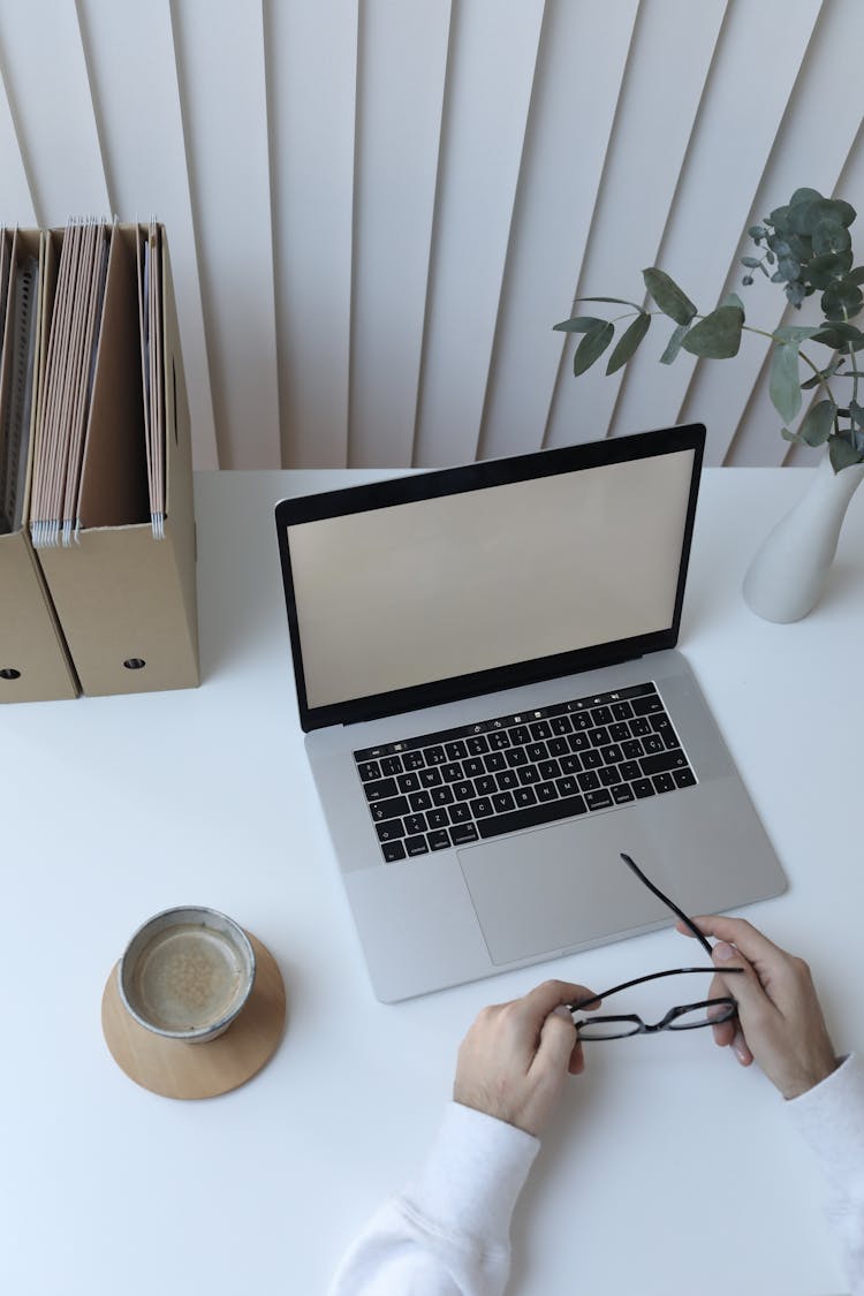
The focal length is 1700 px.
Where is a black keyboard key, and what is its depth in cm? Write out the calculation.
Position in the image: (531, 817)
Edges: (479, 830), (584, 802)
Span in the image = √((584 - 479)² + (830 - 802)²) = 109 px
Actual span ≈ 9.1 cm
Distance = focal length · actual span / span in the image = 1700 · 9.1 / 109 = 141.9 cm
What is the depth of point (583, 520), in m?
1.41
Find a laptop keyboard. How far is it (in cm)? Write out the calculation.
Position in the image: (520, 771)
Edges: (370, 805), (675, 735)
Span in the image = √((675 - 370)² + (805 - 735)²) = 313 px
Actual span ≈ 26.6 cm
Distance = focal length · actual span / span in the image = 1700 · 26.6 / 313 = 144.5 cm
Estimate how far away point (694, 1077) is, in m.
1.31
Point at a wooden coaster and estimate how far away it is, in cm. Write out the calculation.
Position in the image: (202, 1058)
Edges: (115, 1061), (283, 1018)
Span in the image = √((283 - 115)² + (1061 - 1018)²) = 173 px
Actual span ≈ 13.3 cm
Distance = focal length · actual span / span in the image = 1700 · 13.3 / 173 = 130.7 cm
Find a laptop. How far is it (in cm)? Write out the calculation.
Position in the image: (513, 707)
Edges: (482, 463), (544, 956)
Span in the image = √((544 - 482)² + (956 - 463)²) = 497 px
Actual span ≈ 41.6 cm
Distance = focal length · actual span / span in the image = 1700 · 41.6 / 497 = 142.3 cm
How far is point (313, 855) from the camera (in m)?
1.40
